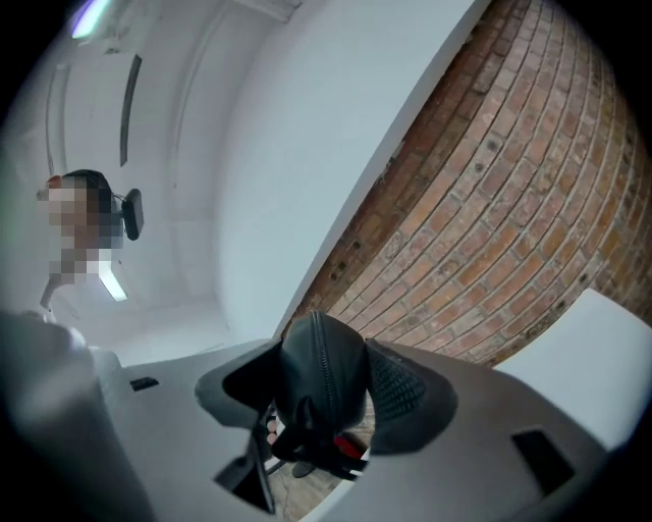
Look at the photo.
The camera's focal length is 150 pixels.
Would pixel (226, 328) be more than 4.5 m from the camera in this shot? No.
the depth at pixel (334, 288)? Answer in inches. 28.2 in.
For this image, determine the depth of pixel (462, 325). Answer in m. 0.374 m.
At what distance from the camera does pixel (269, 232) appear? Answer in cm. 75.5 cm.
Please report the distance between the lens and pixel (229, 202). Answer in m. 1.149 m.
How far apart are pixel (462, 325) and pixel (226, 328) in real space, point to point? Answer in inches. 119.4 in.
